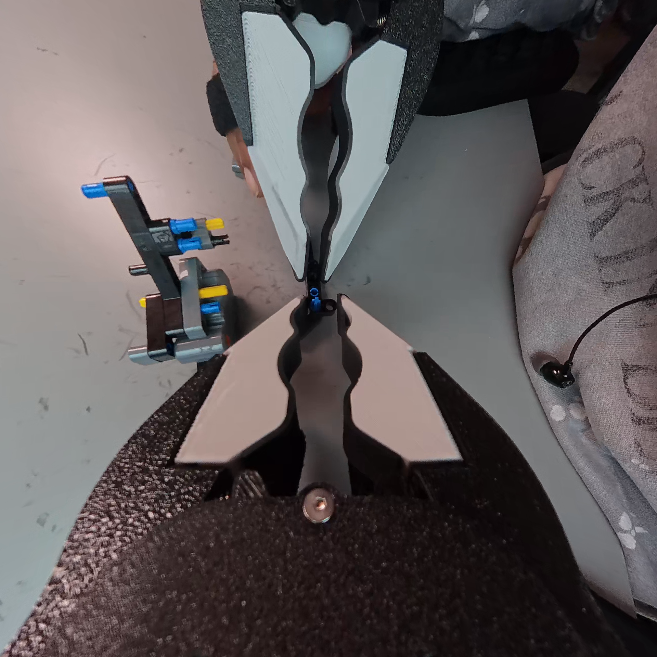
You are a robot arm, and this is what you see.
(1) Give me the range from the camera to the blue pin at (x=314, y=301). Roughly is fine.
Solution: It's roughly 0.15 metres from the lens.
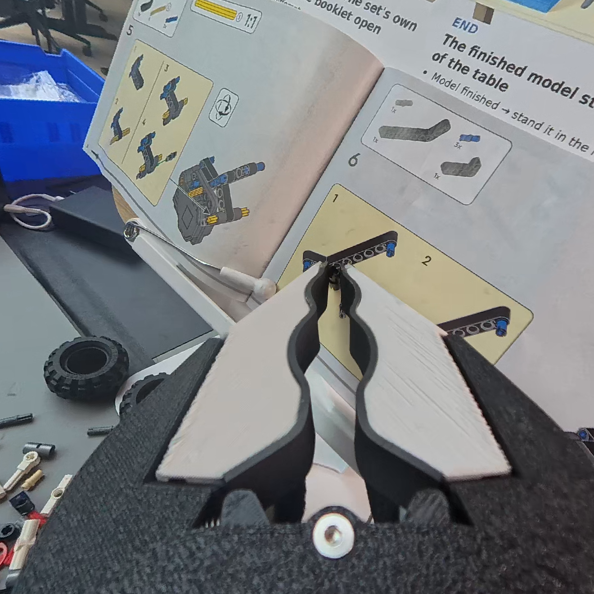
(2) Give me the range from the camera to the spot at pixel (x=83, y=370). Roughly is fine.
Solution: It's roughly 0.32 metres from the lens.
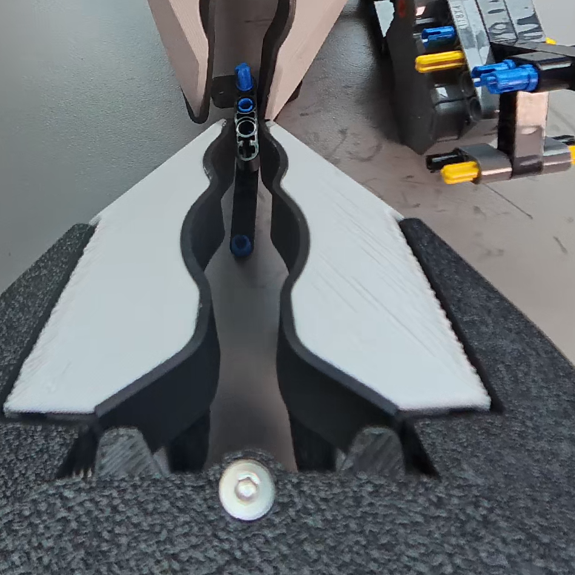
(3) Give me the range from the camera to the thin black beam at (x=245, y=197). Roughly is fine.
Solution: It's roughly 0.15 metres from the lens.
